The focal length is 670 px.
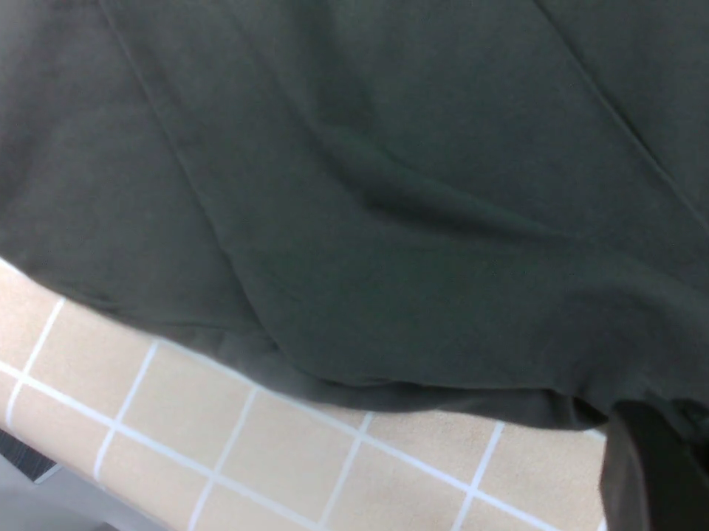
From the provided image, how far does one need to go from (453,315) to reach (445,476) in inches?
2.46

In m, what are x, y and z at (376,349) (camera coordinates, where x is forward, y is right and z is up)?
(0.262, 0.009, -0.033)

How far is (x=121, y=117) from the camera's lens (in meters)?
0.305

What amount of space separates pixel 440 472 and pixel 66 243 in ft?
0.618

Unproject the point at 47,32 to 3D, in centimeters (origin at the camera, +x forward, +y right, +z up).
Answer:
(31.9, -13.8, 10.5)

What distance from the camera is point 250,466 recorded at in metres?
0.277

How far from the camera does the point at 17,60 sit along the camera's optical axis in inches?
12.70

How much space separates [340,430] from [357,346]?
0.036m

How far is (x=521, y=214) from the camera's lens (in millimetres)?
253

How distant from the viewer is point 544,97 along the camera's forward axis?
0.254 meters

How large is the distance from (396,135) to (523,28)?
64 mm

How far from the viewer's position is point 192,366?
0.949 feet

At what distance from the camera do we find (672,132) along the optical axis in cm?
24.1

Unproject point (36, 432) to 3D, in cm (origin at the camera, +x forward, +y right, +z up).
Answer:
(30.5, -13.8, -7.3)

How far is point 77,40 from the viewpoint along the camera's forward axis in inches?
12.38

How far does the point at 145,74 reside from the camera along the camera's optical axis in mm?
302

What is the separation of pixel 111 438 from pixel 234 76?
0.533 ft

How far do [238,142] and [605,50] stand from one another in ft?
0.496
